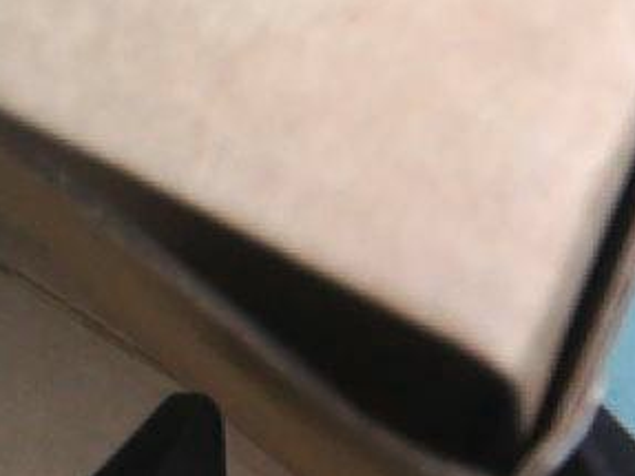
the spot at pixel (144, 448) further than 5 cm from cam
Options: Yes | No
Yes
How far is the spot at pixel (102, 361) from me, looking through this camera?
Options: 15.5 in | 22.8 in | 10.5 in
10.5 in
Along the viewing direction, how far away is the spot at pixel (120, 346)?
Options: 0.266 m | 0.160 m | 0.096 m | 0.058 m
0.266 m
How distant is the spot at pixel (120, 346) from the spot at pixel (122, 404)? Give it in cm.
1.4 cm
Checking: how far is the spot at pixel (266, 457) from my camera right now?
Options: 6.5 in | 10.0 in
10.0 in
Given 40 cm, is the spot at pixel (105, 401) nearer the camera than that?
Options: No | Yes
Yes
